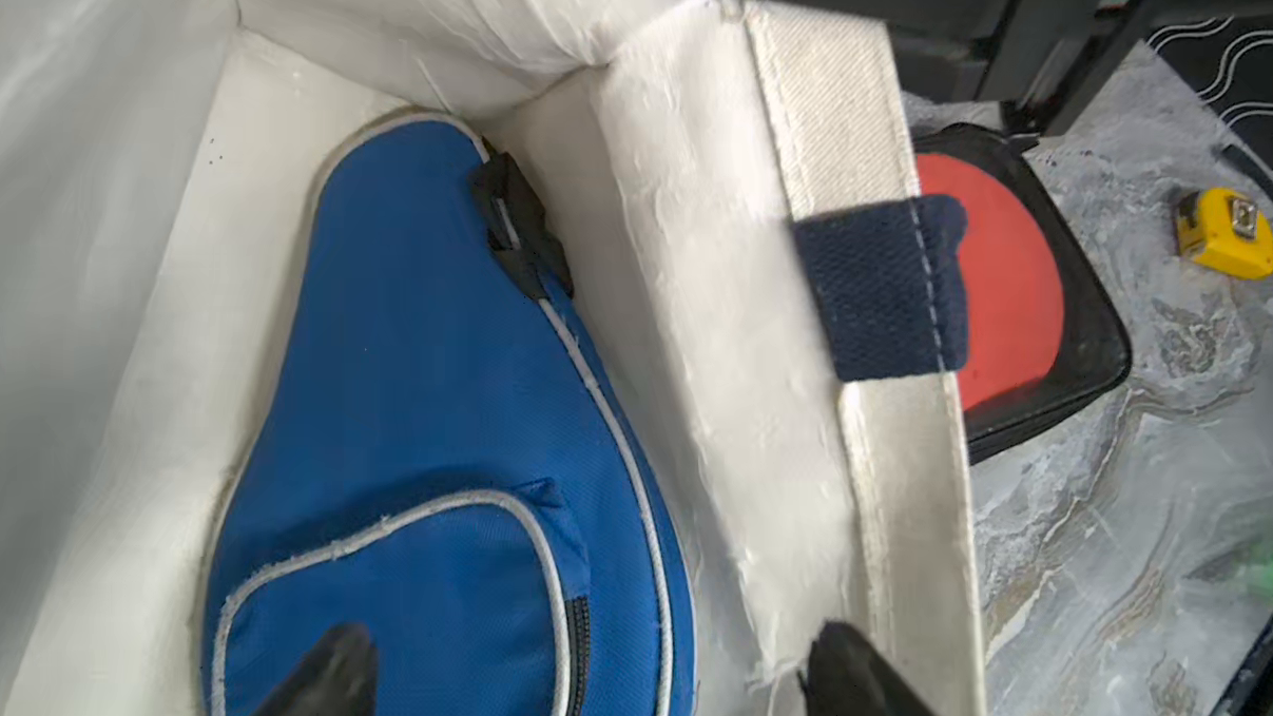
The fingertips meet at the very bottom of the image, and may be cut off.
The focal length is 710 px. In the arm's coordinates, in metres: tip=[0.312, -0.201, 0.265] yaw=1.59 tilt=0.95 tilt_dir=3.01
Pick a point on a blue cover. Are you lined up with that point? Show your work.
Blue cover: at (448, 511)
Spot straight below the gripper: (509, 665)
Error right in the picture ~ -0.023 m
Error up in the picture ~ 0.042 m
Picture right, in the arm's axes = (cos(yaw), sin(yaw)) = (cos(1.59), sin(1.59)) = (-0.019, 1.000)
Picture up, in the arm's axes = (-sin(yaw), cos(yaw)) = (-1.000, -0.019)
Move = error right * picture right + error up * picture up = -0.023 * (-0.019, 1.000) + 0.042 * (-1.000, -0.019) = (-0.042, -0.024) m
Goal = tip + move = (0.312, -0.201) + (-0.042, -0.024) = (0.270, -0.225) m
Length of the move = sqrt((-0.042)**2 + (-0.024)**2) = 0.048 m
Lined up (within 0.02 m)? 0.048 >= 0.02, so no
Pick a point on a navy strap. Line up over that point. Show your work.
Navy strap: at (878, 253)
Spot straight below the gripper: (509, 665)
Error right in the picture ~ 0.069 m
Error up in the picture ~ 0.079 m
Picture right, in the arm's axes = (cos(yaw), sin(yaw)) = (cos(1.59), sin(1.59)) = (-0.019, 1.000)
Picture up, in the arm's axes = (-sin(yaw), cos(yaw)) = (-1.000, -0.019)
Move = error right * picture right + error up * picture up = 0.069 * (-0.019, 1.000) + 0.079 * (-1.000, -0.019) = (-0.080, 0.067) m
Goal = tip + move = (0.312, -0.201) + (-0.080, 0.067) = (0.232, -0.134) m
Length of the move = sqrt((-0.080)**2 + 0.067**2) = 0.104 m
Lined up to begin with (within 0.02 m)? 0.104 >= 0.02, so no
